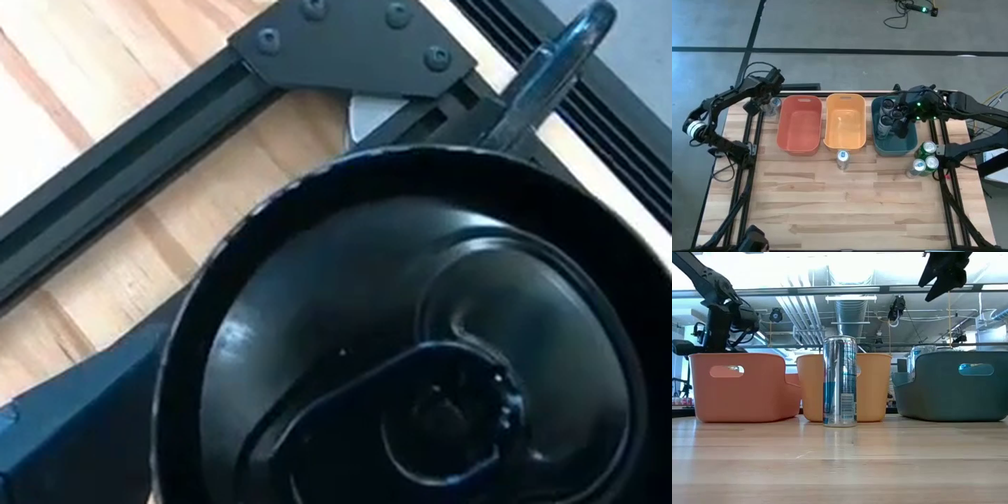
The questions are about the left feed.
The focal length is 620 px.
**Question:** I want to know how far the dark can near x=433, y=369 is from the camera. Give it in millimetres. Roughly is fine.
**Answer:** around 74mm

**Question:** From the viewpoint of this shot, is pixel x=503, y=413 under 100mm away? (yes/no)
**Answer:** yes

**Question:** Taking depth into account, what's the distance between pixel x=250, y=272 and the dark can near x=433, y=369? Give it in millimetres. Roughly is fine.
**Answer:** around 28mm

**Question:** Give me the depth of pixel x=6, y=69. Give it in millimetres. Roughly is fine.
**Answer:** around 217mm

